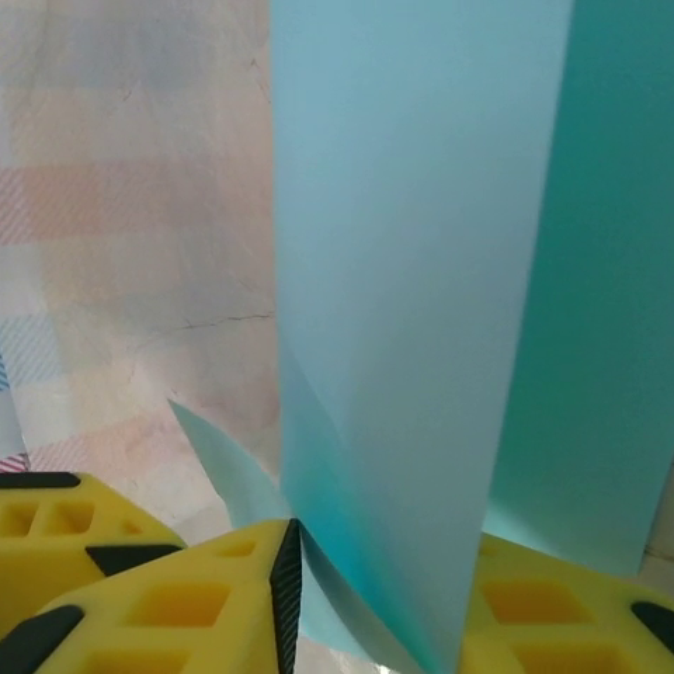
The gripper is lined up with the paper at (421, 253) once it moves 0.9 cm to the right and 5.0 cm up.
